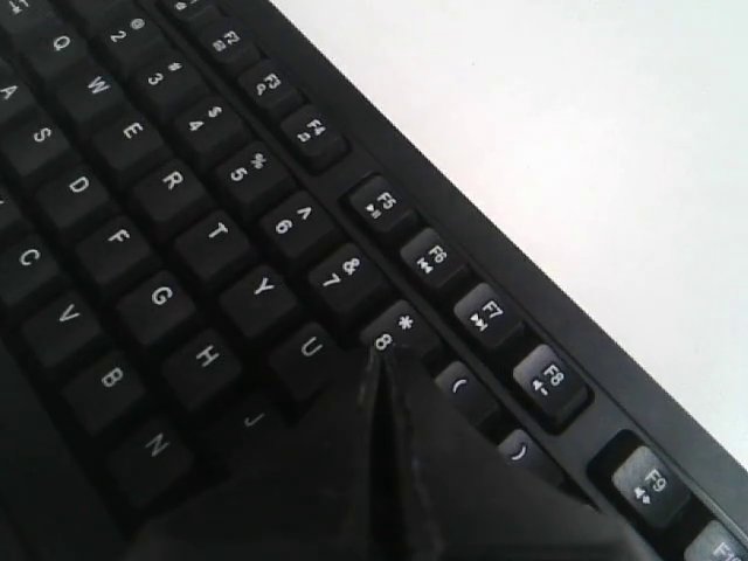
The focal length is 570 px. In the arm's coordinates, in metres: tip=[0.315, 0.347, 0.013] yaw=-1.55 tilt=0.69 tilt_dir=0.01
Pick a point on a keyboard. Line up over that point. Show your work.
Keyboard: at (222, 224)
Spot straight below the gripper: (379, 420)
Error right in the image ≈ -0.038 m
Error up in the image ≈ 0.045 m
Image right, in the arm's axes = (cos(yaw), sin(yaw)) = (cos(-1.55), sin(-1.55)) = (0.021, -1.000)
Image up, in the arm's axes = (-sin(yaw), cos(yaw)) = (1.000, 0.021)
Move = error right × image right + error up × image up = -0.038 × (0.021, -1.000) + 0.045 × (1.000, 0.021) = (0.044, 0.039) m
Goal = tip + move = (0.315, 0.347) + (0.044, 0.039) = (0.359, 0.386) m
Distance to move = √(0.044² + 0.039²) = 0.059 m
Lined up before moving (within 0.02 m)? 0.059 ≥ 0.02, so no
